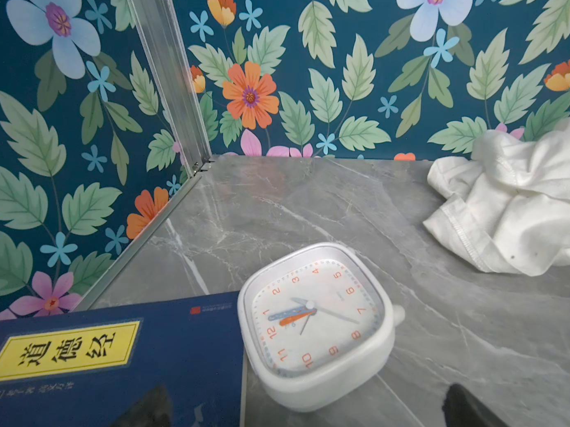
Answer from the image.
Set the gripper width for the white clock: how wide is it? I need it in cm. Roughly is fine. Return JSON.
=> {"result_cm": 9}
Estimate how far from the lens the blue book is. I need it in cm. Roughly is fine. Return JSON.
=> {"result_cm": 17}
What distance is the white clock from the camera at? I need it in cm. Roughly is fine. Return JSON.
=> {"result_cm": 18}
